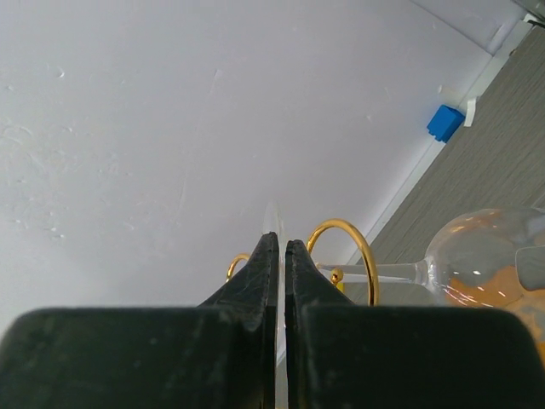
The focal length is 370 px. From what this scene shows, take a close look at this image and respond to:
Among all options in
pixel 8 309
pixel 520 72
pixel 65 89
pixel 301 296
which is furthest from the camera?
pixel 8 309

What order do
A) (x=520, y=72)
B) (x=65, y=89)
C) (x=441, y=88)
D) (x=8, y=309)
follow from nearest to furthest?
(x=65, y=89)
(x=520, y=72)
(x=441, y=88)
(x=8, y=309)

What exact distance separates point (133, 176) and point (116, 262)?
0.499 ft

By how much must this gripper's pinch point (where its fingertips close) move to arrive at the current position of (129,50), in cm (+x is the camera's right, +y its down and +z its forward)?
(-13.7, -16.0, 19.7)

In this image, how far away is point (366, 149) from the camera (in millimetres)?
518

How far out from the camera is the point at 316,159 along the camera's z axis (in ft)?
1.647

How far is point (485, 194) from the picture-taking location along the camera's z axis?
0.449m

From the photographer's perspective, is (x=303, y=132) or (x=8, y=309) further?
(x=8, y=309)

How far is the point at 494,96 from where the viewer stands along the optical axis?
1.482 feet

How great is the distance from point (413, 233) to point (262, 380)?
52.9 cm

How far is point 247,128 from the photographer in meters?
0.439

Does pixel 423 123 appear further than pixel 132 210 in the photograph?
Yes

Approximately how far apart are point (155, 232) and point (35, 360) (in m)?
0.494

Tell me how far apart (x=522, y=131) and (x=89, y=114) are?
478 mm

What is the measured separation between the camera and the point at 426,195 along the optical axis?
0.530 meters

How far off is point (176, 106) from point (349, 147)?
23.7 cm

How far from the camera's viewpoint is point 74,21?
32.0cm

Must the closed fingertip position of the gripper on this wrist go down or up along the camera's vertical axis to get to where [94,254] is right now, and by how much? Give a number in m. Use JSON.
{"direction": "down", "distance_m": 0.049}

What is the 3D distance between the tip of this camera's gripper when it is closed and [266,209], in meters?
0.386

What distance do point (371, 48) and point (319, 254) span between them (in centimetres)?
35.0

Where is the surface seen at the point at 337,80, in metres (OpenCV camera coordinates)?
(0.078, -0.147, 0.433)

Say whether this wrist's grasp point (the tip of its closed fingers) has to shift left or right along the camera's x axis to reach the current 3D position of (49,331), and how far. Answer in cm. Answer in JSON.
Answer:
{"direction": "left", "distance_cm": 2.5}

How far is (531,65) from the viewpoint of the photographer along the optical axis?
41.3cm

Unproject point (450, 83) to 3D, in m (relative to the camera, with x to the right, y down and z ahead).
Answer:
(0.242, -0.163, 0.485)

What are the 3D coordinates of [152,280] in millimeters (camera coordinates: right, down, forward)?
(-182, 116, 570)

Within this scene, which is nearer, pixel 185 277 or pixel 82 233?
pixel 82 233

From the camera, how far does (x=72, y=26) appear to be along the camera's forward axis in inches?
12.69
